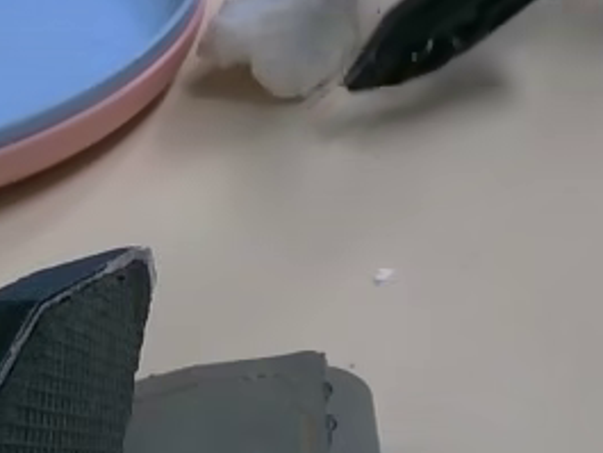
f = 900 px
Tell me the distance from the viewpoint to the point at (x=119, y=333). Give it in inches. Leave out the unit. 3.7
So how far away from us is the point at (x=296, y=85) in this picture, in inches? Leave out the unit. 12.2
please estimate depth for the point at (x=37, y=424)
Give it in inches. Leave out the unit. 2.9
